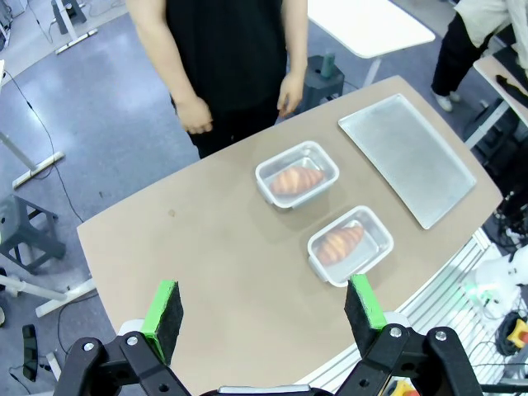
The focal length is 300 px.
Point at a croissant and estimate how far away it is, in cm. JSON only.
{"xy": [298, 179], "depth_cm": 73.4}
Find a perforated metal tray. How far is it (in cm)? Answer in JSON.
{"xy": [406, 148], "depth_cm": 84.5}
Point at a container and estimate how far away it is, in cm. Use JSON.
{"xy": [376, 243], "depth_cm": 70.5}
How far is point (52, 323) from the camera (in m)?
1.364
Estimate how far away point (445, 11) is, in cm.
305.8
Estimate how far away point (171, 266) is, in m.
0.666
